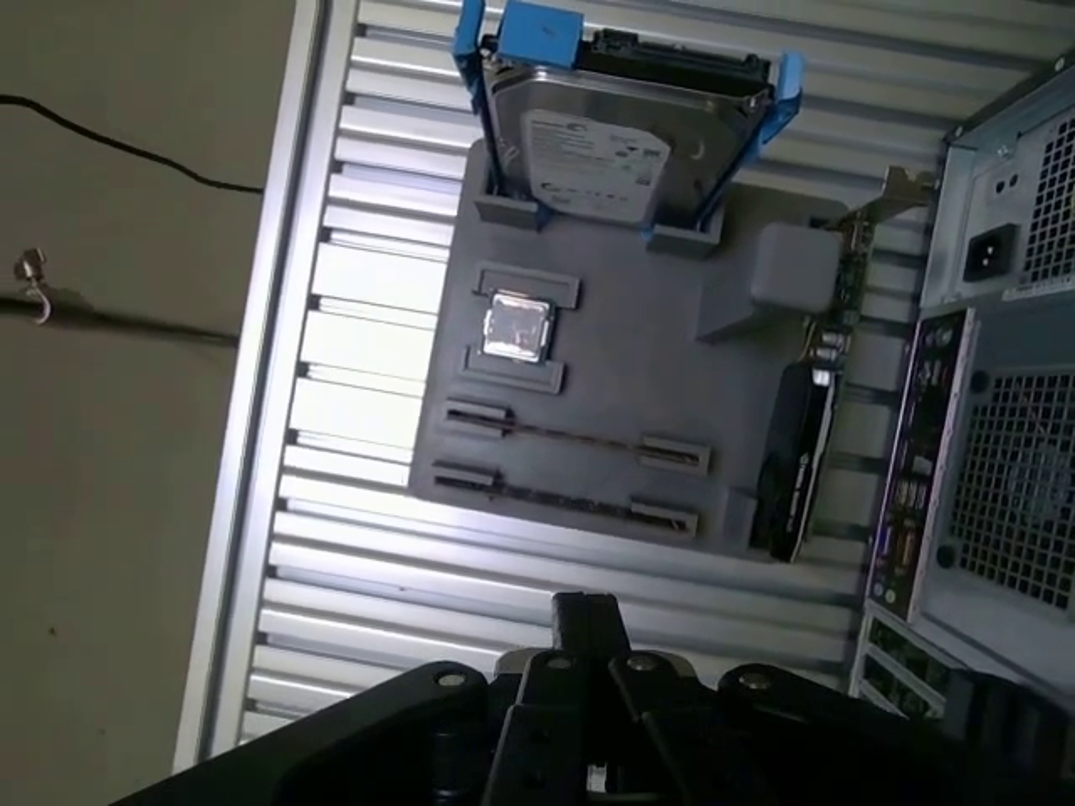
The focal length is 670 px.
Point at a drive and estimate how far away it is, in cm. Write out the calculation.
Location: (588, 143)
Edges: (472, 94), (759, 150)
Span in the image = sqrt((759 - 472)^2 + (150 - 94)^2) = 292 px
Physical span ≈ 11.0 cm
Distance = focal length * physical span / span in the image = 670 * 11.0 / 292 = 25.2 cm
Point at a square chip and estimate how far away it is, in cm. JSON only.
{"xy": [514, 328], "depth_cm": 36.0}
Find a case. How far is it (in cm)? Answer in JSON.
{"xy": [1008, 420], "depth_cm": 27.9}
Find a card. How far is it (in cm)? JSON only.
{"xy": [803, 455], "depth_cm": 29.7}
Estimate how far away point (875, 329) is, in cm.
37.5
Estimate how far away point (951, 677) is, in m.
0.257
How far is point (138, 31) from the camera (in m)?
1.194
